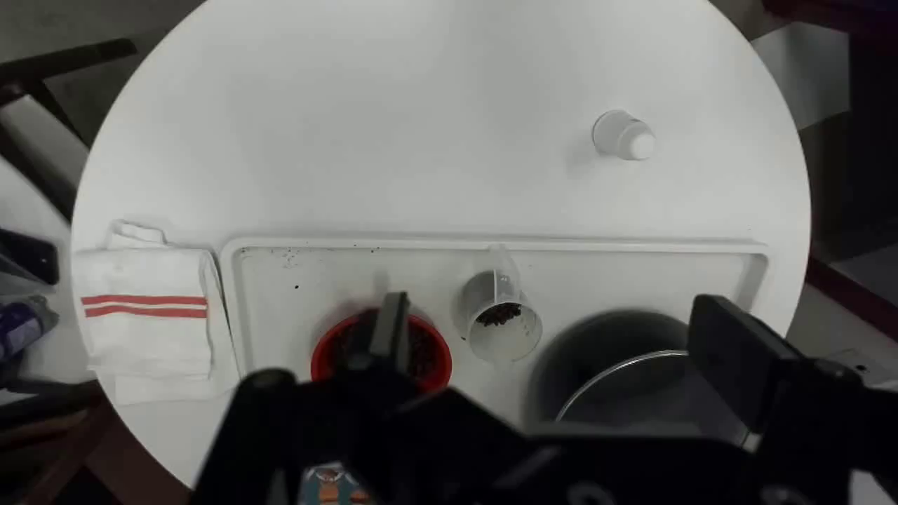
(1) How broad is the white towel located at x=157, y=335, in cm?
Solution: My estimate is 14.7 centimeters.
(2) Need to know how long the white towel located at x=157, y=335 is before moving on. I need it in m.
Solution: It's 0.206 meters long.
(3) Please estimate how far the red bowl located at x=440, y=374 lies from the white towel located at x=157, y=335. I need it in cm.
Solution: 31.6 centimeters or so.
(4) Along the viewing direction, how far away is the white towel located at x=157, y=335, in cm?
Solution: Close to 56.1 centimeters.
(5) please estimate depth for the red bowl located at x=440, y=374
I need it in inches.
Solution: Estimated at 23.9 inches.
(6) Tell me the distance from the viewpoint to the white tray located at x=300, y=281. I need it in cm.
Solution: Roughly 59.7 centimeters.
